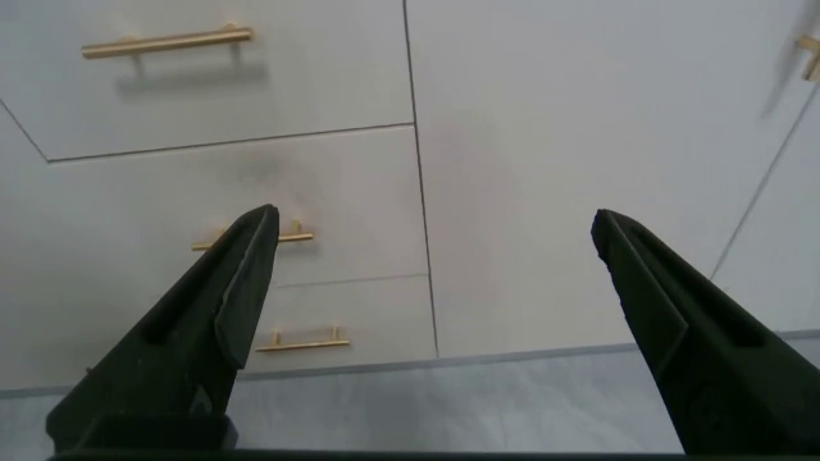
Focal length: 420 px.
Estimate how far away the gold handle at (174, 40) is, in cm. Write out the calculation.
Physical size ~ 14.6 cm
Opposite edges: (82, 51), (252, 31)
Size in pixels = sqrt((252 - 82)**2 + (51 - 31)**2) = 171 px
Depth = focal length * physical size / size in pixels = 420 * 14.6 / 171 = 35.9 cm
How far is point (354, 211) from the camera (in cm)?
50.7
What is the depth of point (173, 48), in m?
0.35
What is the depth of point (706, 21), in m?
0.37
